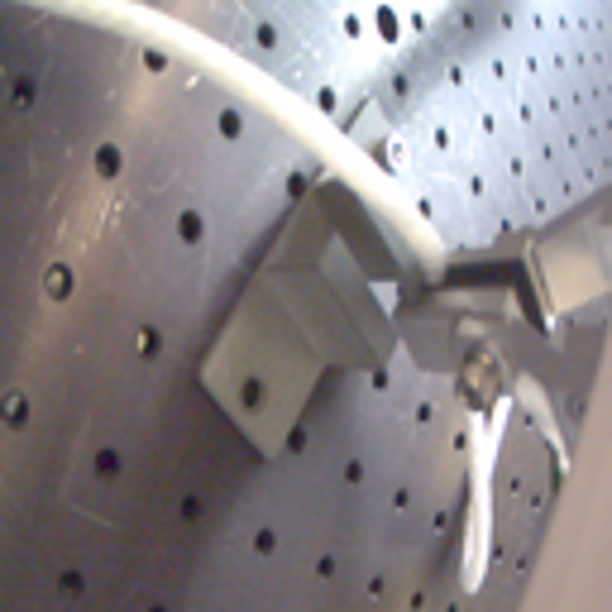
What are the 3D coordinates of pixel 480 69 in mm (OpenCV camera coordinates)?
(73, -78, 198)

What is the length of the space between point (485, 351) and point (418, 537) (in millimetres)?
90

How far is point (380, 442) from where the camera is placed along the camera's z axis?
16.3 cm

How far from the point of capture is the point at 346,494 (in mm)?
155

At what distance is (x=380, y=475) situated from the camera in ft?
0.54

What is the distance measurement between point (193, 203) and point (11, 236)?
4.6cm

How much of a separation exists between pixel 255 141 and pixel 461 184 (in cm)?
9.1

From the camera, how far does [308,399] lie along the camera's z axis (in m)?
0.15

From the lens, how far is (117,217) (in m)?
0.11

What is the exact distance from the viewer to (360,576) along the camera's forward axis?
159mm

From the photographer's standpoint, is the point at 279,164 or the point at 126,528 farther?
the point at 279,164

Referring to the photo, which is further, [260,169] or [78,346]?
[260,169]

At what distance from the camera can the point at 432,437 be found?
17.9 centimetres

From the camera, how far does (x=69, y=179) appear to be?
10.6cm

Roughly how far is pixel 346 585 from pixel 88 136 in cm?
12.7

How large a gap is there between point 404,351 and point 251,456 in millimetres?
62

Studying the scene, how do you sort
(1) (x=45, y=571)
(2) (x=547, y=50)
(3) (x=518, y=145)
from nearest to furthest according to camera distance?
(1) (x=45, y=571) → (3) (x=518, y=145) → (2) (x=547, y=50)

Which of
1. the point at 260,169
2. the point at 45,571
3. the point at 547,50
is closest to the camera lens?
the point at 45,571

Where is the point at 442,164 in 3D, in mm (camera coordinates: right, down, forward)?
(49, -41, 182)

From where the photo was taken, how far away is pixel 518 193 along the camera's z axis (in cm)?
21.5

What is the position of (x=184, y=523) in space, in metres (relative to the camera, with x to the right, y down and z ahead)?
(-0.033, 0.042, 0.123)

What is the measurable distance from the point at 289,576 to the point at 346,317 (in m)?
0.07

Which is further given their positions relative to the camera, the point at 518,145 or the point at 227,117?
the point at 518,145
